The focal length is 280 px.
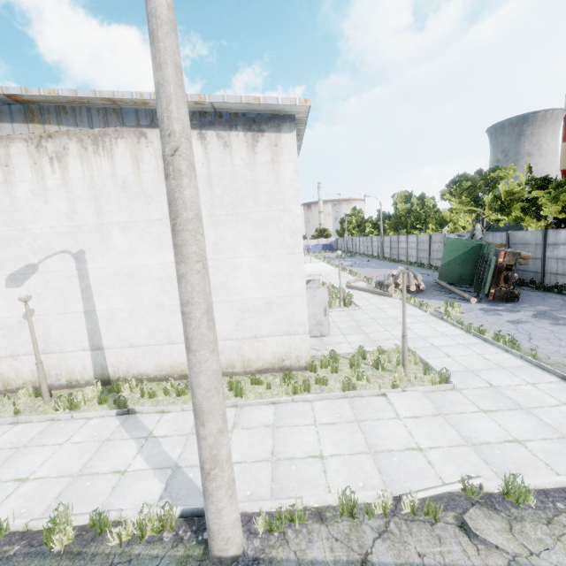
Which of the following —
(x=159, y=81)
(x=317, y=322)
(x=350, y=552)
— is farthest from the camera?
(x=317, y=322)

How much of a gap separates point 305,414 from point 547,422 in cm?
535

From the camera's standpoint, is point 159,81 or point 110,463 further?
point 110,463

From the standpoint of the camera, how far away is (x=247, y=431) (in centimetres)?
661

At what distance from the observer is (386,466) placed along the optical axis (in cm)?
538

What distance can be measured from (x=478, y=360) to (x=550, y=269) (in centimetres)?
1460

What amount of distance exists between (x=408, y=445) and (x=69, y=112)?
40.4 ft

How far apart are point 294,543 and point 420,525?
1.92 m

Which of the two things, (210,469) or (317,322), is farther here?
(317,322)

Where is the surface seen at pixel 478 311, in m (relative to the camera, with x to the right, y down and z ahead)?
(10.01, 1.48, 14.52)

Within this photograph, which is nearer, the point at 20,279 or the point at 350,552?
the point at 350,552

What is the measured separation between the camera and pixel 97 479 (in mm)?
5582

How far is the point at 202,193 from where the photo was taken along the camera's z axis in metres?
8.59

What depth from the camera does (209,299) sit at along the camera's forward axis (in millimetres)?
3514

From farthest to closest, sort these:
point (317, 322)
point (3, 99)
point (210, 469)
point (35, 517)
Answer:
point (317, 322) > point (3, 99) > point (35, 517) > point (210, 469)

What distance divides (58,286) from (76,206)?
8.56 feet

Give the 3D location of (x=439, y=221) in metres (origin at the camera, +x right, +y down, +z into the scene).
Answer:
(21.77, -8.52, 39.25)

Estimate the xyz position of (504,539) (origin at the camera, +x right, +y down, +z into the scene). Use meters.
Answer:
(3.09, 3.57, 3.95)

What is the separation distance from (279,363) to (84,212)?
770 cm

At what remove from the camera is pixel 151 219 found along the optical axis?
8695 millimetres

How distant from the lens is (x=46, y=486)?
5508 millimetres

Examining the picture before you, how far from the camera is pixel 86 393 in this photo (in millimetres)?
9109

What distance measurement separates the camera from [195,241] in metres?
3.33
